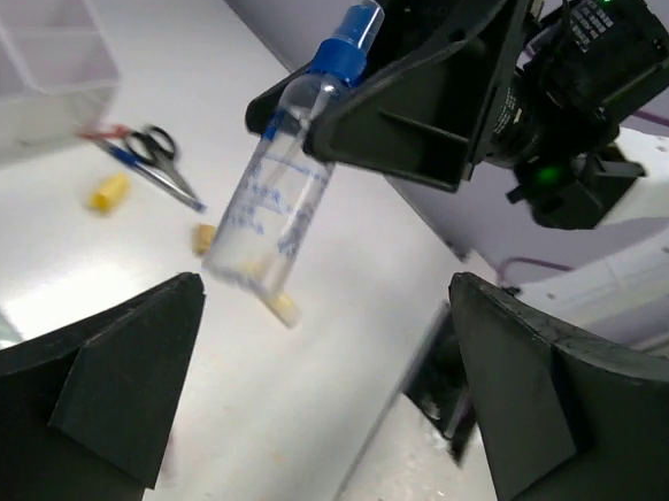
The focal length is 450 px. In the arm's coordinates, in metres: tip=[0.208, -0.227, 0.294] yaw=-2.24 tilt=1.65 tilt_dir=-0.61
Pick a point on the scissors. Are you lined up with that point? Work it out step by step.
Scissors: at (153, 145)
Spot straight below the gripper: (105, 489)
Gap right in the image ~ -0.073 m (measured parallel to the ground, though from here the point appears right of the landing spot)
Gap up in the image ~ 0.345 m
Image right, in the arm's axes = (cos(yaw), sin(yaw)) = (cos(-2.24), sin(-2.24)) = (-0.620, -0.784)
Image up, in the arm's axes = (-sin(yaw), cos(yaw)) = (0.784, -0.620)
Move = gap right * image right + gap up * image up = -0.073 * (-0.620, -0.784) + 0.345 * (0.784, -0.620) = (0.316, -0.157) m
Goal = tip + move = (0.208, -0.227) + (0.316, -0.157) = (0.524, -0.384) m
Distance to move = sqrt(0.316**2 + (-0.157)**2) = 0.353 m
Lined up (within 0.02 m)? 0.353 >= 0.02, so no
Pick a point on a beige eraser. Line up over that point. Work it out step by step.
Beige eraser: at (199, 236)
Spot straight below the gripper: (105, 489)
Gap right in the image ~ 0.009 m
Gap up in the image ~ 0.244 m
Image right, in the arm's axes = (cos(yaw), sin(yaw)) = (cos(-2.24), sin(-2.24)) = (-0.620, -0.784)
Image up, in the arm's axes = (-sin(yaw), cos(yaw)) = (0.784, -0.620)
Move = gap right * image right + gap up * image up = 0.009 * (-0.620, -0.784) + 0.244 * (0.784, -0.620) = (0.186, -0.158) m
Goal = tip + move = (0.208, -0.227) + (0.186, -0.158) = (0.394, -0.385) m
Distance to move = sqrt(0.186**2 + (-0.158)**2) = 0.244 m
Lined up already (within 0.02 m)? 0.244 >= 0.02, so no
